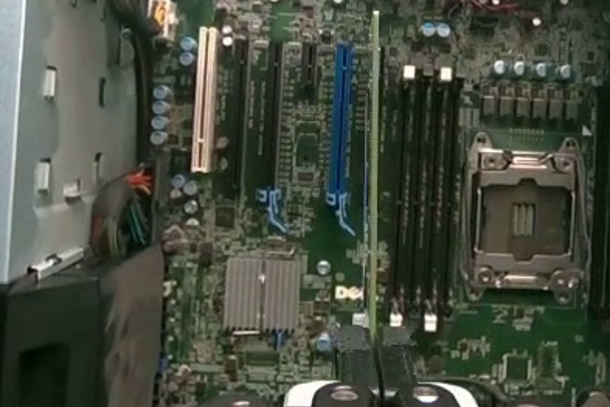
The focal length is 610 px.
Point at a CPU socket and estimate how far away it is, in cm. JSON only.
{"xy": [523, 204], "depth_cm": 37.6}
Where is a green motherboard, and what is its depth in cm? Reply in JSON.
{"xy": [492, 137], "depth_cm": 37.8}
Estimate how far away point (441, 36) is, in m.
0.379
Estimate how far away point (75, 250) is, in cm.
28.3
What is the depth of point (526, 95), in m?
0.380
